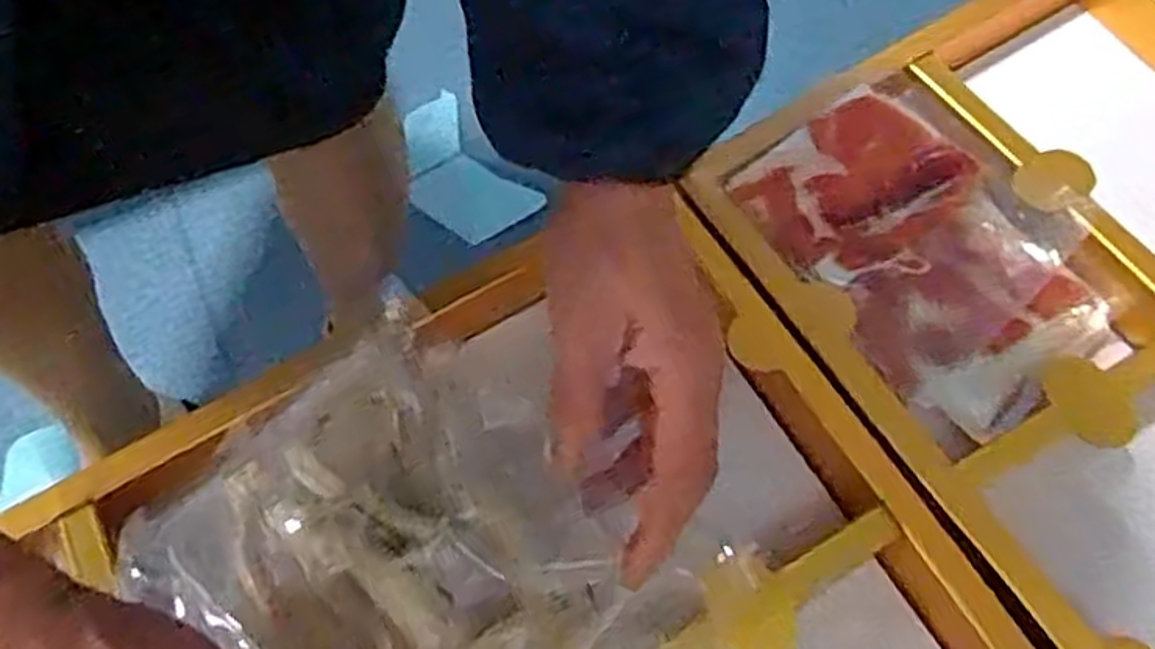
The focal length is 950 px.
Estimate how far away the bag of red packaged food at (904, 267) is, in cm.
47.9
